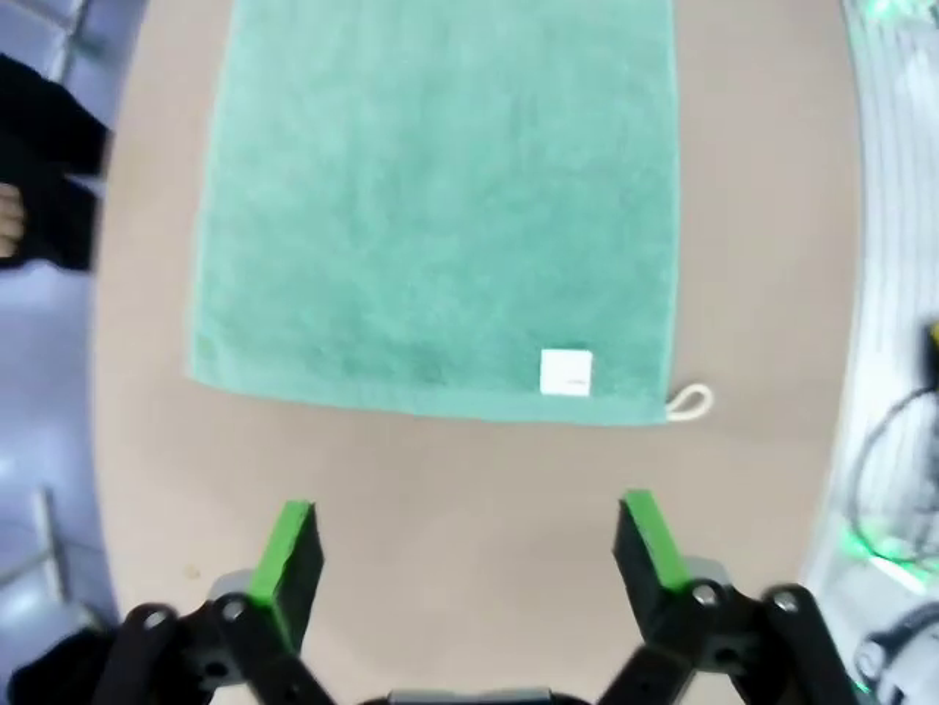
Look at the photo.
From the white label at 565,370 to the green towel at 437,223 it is 5 inches.
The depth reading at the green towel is 13 inches.
